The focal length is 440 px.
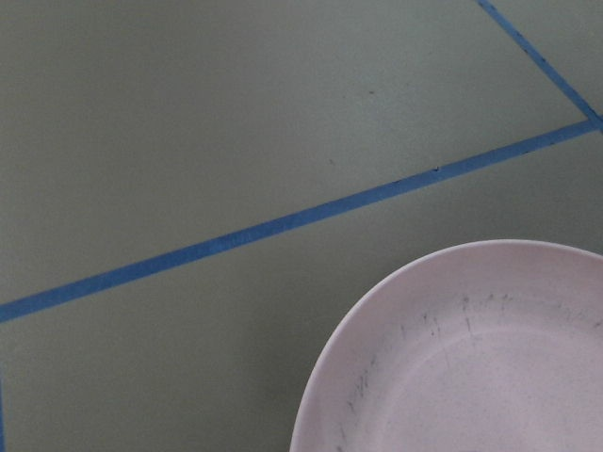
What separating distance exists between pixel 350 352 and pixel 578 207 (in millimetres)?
177

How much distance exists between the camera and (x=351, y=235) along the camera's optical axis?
250 mm

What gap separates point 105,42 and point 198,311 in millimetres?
217

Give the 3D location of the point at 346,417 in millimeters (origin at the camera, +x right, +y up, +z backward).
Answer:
(20, -84, -194)

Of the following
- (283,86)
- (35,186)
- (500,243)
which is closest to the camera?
(500,243)

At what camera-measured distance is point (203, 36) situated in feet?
1.058

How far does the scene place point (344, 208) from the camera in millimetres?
257

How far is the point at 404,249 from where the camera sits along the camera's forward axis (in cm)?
24.8

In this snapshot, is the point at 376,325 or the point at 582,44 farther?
the point at 582,44

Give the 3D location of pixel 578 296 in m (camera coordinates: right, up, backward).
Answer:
(0.142, -0.035, -0.223)

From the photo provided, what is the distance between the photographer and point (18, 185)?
0.832ft

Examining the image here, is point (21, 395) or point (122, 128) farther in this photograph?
point (122, 128)

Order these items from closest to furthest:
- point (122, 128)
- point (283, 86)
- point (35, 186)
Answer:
point (35, 186) → point (122, 128) → point (283, 86)

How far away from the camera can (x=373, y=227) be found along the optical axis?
0.253 m

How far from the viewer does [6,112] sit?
10.98 inches

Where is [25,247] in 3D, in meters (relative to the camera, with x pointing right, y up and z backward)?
(-0.149, -0.010, -0.236)

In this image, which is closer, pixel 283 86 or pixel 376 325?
pixel 376 325

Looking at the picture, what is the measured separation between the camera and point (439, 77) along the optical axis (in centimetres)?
31.5

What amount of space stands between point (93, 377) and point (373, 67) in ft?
0.866

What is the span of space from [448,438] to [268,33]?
0.289m

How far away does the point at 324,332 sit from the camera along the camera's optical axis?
0.728ft

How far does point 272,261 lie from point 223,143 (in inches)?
3.45

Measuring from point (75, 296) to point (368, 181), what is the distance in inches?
6.89
